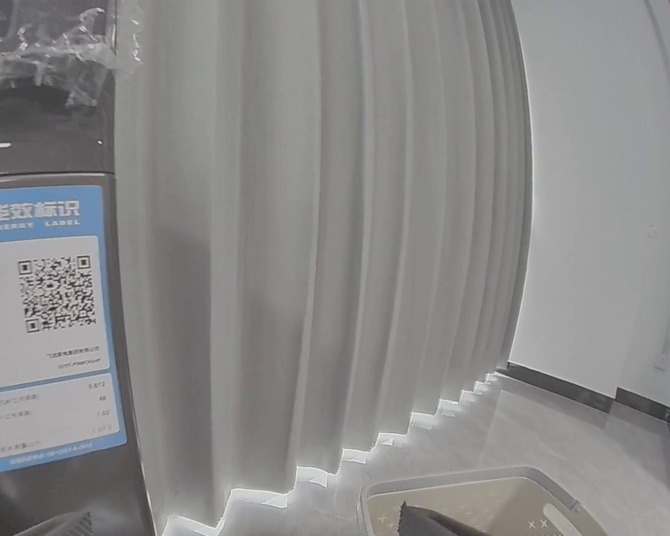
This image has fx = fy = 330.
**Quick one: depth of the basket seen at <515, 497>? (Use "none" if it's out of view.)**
50 centimeters

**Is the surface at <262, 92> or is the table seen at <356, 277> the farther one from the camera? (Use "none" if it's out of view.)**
none

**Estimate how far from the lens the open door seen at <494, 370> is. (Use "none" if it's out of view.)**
none

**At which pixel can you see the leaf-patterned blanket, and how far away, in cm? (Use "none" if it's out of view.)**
none

